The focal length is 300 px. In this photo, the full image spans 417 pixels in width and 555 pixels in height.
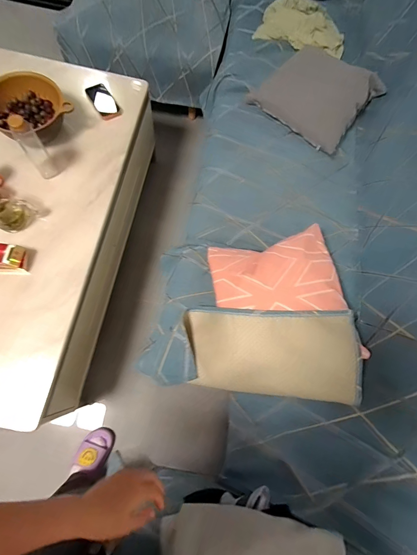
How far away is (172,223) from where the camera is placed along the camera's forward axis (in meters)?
1.618

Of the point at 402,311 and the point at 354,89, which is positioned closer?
the point at 402,311

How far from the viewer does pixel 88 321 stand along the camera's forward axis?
1.014 metres

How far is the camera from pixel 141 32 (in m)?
1.331

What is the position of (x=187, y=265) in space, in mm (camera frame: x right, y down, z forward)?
(-69, -39, 970)

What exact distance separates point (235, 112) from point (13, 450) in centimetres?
151.3

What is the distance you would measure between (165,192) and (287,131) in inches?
27.15

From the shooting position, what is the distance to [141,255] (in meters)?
1.605

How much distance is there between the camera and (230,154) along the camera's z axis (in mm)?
1092

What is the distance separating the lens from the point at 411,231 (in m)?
0.848

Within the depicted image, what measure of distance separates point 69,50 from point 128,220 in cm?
88.1

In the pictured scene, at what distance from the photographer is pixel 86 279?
0.910 metres

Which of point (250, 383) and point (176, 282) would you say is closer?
point (250, 383)

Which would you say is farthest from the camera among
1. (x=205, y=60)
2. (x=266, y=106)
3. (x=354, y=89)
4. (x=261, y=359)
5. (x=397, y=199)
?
(x=205, y=60)

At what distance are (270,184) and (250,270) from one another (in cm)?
39.9

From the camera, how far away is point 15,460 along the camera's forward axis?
106.8cm

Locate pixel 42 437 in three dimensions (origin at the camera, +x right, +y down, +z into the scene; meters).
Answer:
(-0.634, 0.610, 1.132)

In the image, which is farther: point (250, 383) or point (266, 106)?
point (266, 106)

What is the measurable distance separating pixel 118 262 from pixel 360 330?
91.7 centimetres

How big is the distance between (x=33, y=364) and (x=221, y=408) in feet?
1.730

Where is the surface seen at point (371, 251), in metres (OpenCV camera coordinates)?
(0.513, -0.083, 0.932)

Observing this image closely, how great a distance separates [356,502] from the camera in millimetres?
718

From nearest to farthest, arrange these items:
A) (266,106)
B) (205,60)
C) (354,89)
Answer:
1. (354,89)
2. (266,106)
3. (205,60)
